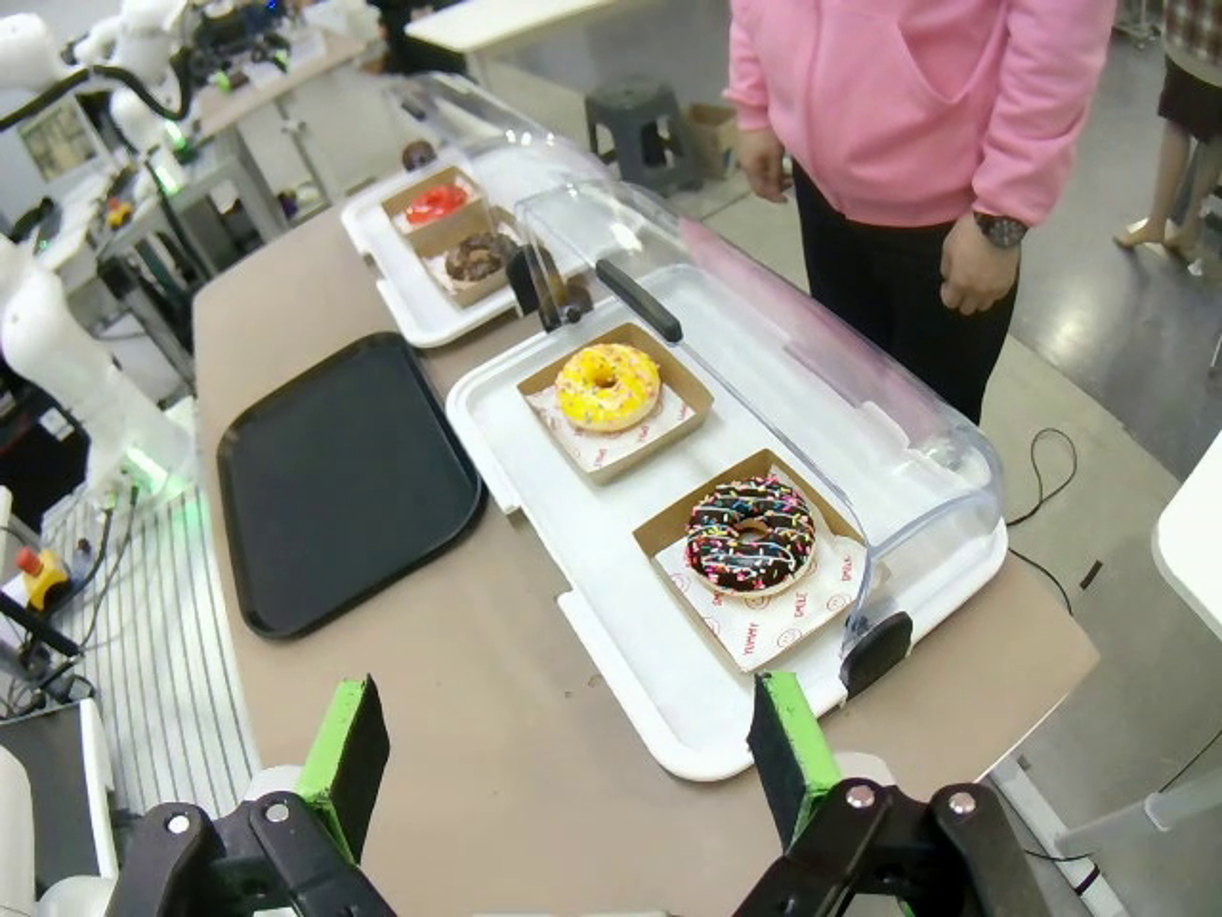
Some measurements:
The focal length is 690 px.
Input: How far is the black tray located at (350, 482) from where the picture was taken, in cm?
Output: 66.3cm
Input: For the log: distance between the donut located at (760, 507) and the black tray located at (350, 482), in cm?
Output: 40.9cm
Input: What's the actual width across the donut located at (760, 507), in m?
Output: 0.090m
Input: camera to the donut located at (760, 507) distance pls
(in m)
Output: 0.491m
